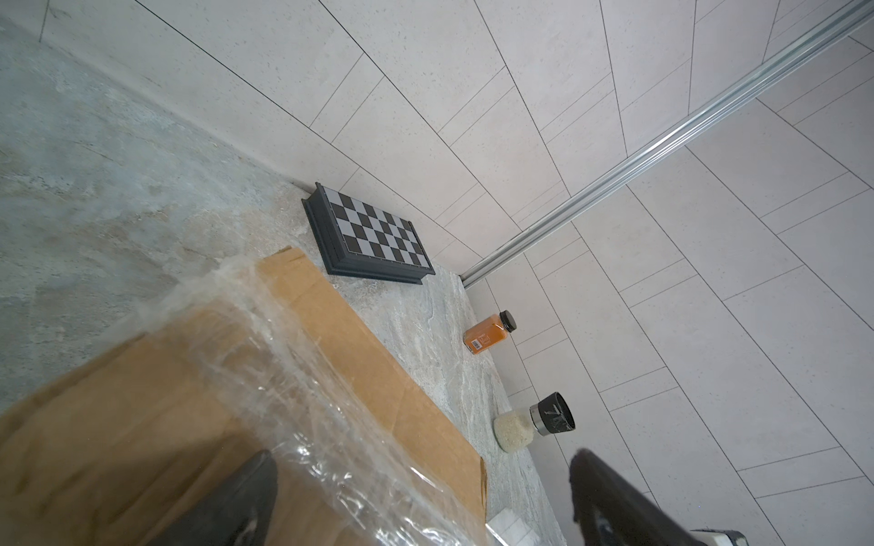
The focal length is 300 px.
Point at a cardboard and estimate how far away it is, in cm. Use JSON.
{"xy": [125, 440], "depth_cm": 7.6}
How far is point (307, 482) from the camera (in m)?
0.101
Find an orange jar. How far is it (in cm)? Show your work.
Position in the image: (493, 331)
Opposite edges: (466, 344), (513, 319)
Size in pixels = √((513 - 466)² + (344 - 319)²) = 53 px
True size ≈ 11.1 cm
Distance from the camera = focal length · true size / size in pixels = 300 · 11.1 / 53 = 62.8 cm
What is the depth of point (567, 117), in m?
0.549
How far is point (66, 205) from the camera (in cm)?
23.2
